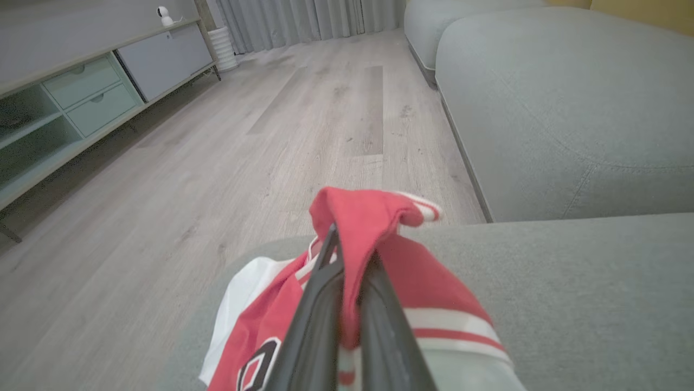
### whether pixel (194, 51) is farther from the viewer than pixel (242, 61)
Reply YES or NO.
NO

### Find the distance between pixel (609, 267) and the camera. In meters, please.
0.200

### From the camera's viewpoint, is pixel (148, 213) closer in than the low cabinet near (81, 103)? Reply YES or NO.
YES

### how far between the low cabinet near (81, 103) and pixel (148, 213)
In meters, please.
0.828

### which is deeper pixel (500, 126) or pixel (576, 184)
pixel (500, 126)

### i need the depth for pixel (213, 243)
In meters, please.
0.845

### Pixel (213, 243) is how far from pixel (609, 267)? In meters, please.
0.908

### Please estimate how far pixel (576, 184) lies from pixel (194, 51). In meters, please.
2.621

